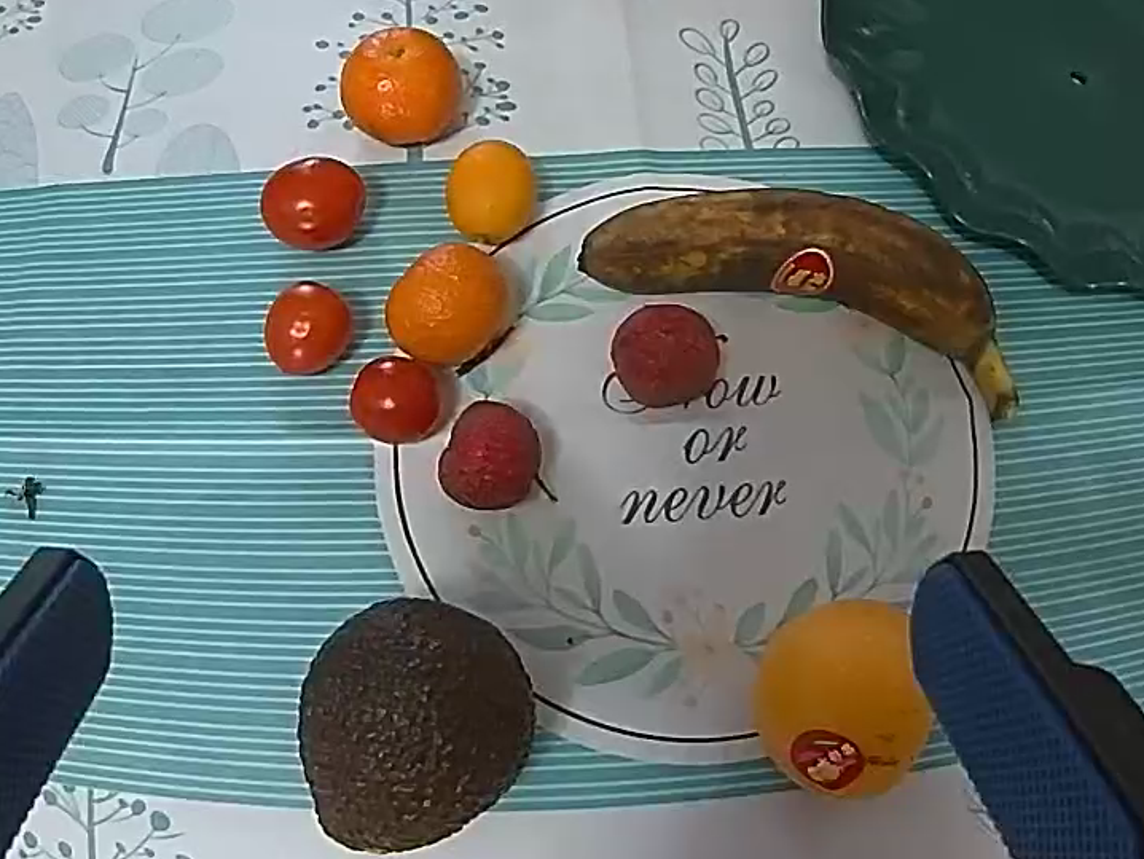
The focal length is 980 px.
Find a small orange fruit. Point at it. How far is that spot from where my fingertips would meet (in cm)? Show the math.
Where the fingertips would meet: pixel (497, 540), depth ≈ 13.1 cm
Small orange fruit: pixel (403, 78), depth ≈ 35.2 cm
Ahead = object depth - fingertip depth = 35.2 - 13.1 = 22.1 cm
Right of the fingertips ≈ -3.4 cm
Down from the fingertips ≈ -11.0 cm
Total distance = sqrt(ahead^2 + right^2 + down^2) = sqrt(22.1^2 + (-3.4)^2 + (-11.0)^2) = 24.9 cm
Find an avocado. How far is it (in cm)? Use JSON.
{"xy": [421, 697], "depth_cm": 22.1}
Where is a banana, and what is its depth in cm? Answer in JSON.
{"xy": [810, 244], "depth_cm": 30.8}
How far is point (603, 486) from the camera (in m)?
0.30
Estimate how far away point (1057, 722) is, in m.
0.07
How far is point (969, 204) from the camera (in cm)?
32.3
